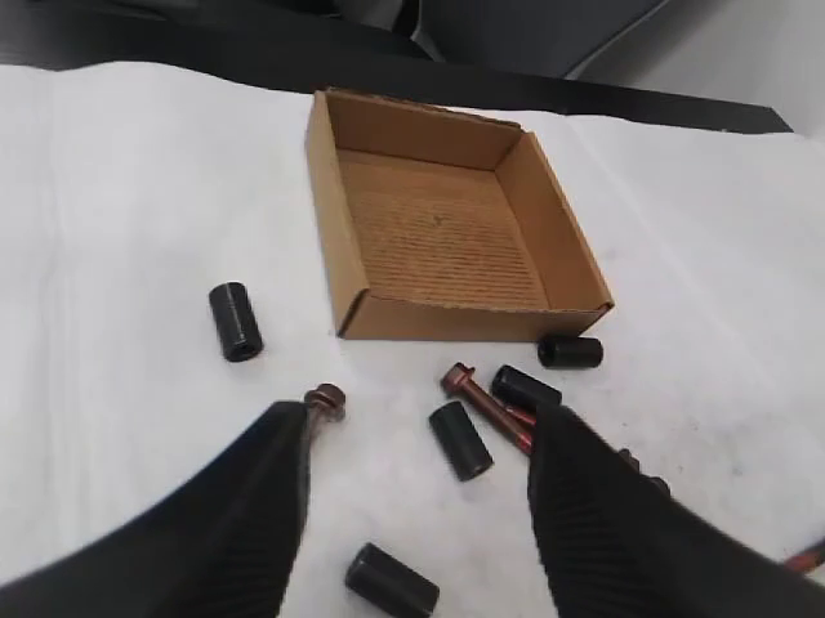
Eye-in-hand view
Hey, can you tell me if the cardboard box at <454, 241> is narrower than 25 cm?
yes

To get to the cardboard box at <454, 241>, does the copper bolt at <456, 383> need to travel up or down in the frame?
up

